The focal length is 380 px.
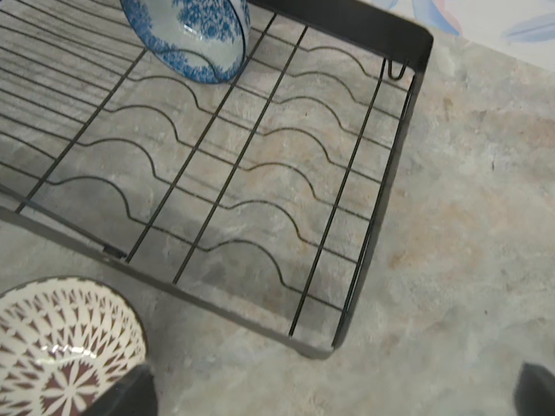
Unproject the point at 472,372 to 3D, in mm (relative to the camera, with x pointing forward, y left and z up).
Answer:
(290, -153, -120)

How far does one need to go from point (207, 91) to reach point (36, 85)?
0.15m

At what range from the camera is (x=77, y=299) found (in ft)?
0.91

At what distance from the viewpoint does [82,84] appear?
0.39m

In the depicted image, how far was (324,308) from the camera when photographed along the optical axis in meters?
0.31

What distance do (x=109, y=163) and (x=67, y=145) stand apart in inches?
1.64

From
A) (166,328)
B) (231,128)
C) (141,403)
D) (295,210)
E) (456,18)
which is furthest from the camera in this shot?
(456,18)

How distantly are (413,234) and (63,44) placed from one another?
0.38m

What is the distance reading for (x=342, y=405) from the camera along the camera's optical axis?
0.938 ft

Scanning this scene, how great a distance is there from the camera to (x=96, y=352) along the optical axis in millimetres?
289

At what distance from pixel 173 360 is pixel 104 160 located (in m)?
0.17

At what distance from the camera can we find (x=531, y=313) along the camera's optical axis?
0.999 feet

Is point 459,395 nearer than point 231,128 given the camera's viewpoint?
Yes

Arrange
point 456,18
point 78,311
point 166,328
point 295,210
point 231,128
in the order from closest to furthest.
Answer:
1. point 78,311
2. point 166,328
3. point 295,210
4. point 231,128
5. point 456,18

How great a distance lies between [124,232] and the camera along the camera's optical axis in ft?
1.09

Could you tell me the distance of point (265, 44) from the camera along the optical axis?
385 millimetres

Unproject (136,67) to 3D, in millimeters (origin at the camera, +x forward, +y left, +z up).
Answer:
(391, 135, 131)

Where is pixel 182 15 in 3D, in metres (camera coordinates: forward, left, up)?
(0.373, 0.090, 0.175)

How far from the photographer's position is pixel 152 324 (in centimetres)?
31.0

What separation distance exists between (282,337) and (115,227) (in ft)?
0.52

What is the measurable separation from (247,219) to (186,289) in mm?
68

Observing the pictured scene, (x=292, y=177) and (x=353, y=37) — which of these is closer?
(x=292, y=177)

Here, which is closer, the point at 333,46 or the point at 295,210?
the point at 295,210
